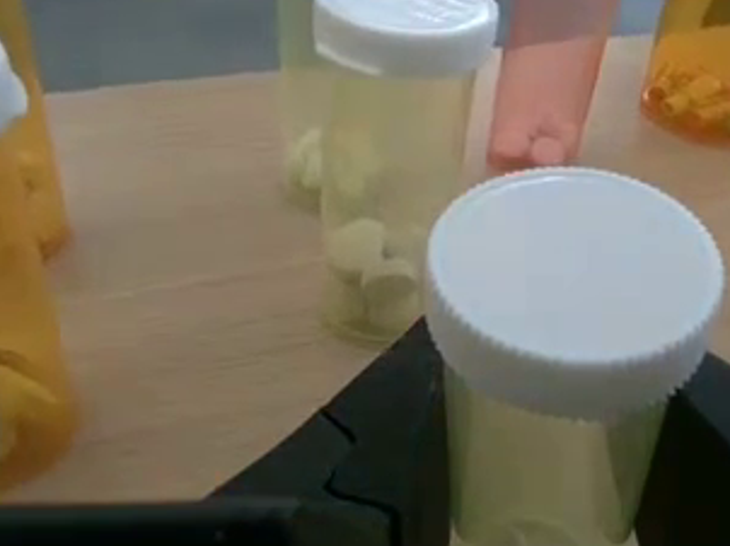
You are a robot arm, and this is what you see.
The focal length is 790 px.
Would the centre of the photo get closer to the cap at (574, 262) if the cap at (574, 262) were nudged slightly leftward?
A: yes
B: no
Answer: A
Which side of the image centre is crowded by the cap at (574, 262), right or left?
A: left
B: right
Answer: B
